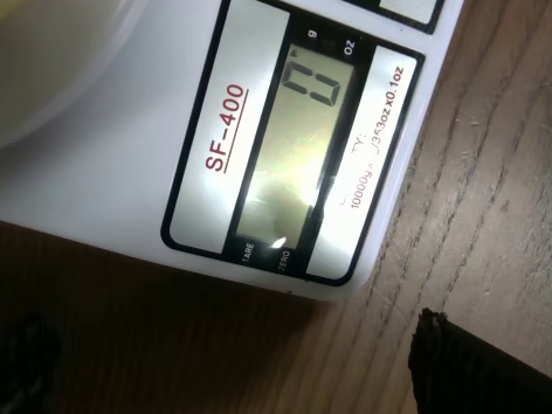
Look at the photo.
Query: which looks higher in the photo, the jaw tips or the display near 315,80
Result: The display near 315,80
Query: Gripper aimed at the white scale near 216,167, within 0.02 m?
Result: No
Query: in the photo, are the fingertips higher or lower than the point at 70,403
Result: Higher
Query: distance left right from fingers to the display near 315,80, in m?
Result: 0.021 m right
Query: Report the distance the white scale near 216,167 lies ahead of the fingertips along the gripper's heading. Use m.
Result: 0.023 m
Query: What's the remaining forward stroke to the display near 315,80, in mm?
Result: 33 mm
